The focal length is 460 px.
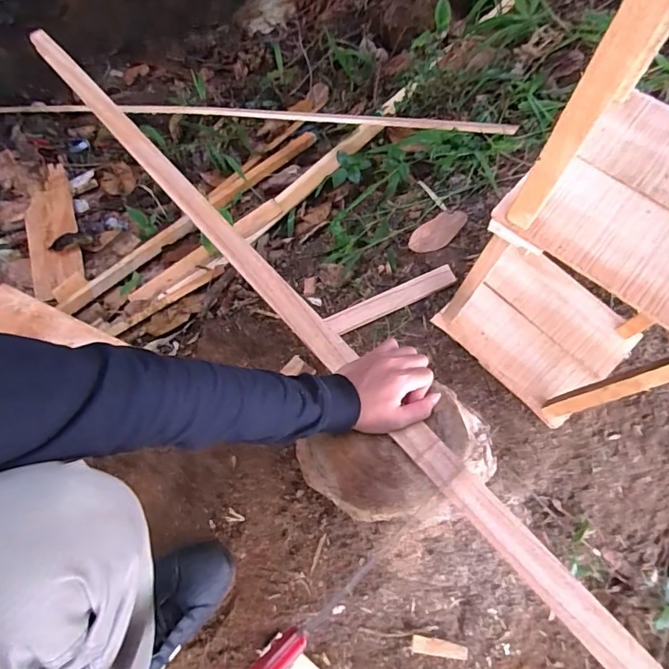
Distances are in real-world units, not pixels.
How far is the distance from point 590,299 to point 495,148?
12.67 inches

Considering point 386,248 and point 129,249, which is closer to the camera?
point 386,248

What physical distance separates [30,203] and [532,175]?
3.611 ft

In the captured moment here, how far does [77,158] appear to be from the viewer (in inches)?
43.69

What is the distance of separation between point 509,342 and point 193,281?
608 millimetres

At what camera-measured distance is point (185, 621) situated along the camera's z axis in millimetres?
565

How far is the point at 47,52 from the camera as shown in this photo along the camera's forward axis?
0.88m

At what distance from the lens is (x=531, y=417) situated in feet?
2.28

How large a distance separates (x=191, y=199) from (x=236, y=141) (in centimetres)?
57.9

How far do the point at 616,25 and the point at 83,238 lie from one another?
104.8cm

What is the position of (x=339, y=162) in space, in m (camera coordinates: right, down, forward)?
(0.010, -0.376, 0.997)

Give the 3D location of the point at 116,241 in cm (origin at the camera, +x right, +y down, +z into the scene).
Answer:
(-48.6, -20.7, 101.2)

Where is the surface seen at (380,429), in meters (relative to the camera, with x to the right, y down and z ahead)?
(0.052, 0.106, 0.513)

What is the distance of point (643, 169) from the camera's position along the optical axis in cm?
44.1

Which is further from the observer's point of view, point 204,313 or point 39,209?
point 39,209

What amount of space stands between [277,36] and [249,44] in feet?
0.34

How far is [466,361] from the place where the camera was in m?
0.72

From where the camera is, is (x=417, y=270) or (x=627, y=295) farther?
(x=417, y=270)

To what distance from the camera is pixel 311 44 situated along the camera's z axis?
1318 millimetres

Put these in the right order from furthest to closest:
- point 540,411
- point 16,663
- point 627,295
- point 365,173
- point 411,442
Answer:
point 365,173, point 540,411, point 411,442, point 627,295, point 16,663

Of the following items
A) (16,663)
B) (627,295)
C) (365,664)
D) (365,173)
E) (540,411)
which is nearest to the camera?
(16,663)

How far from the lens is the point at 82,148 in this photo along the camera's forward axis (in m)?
1.16

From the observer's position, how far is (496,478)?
66.2cm
